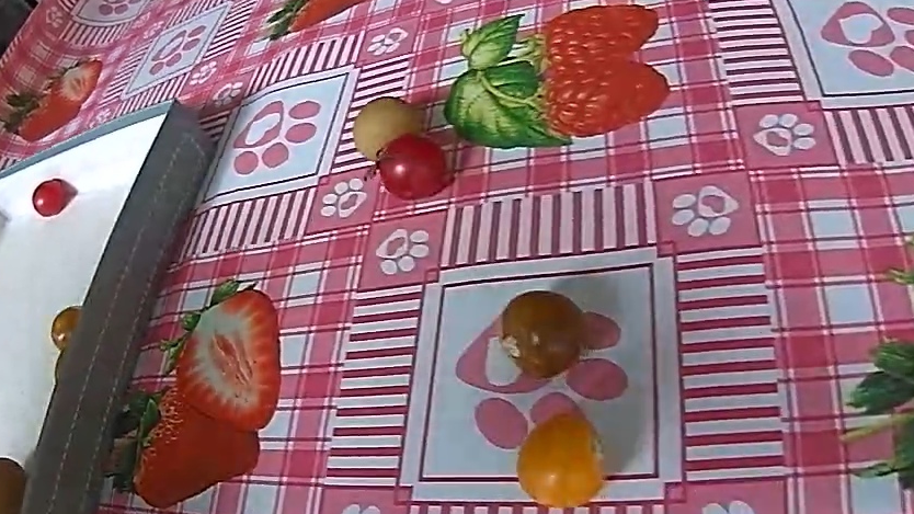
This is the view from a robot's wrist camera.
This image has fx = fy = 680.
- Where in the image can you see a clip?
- No clip in view
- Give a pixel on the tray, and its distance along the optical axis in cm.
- (123, 298), 23.7cm
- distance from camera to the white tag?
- Can't see any white tag
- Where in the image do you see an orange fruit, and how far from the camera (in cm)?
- (561, 459), 15.4cm
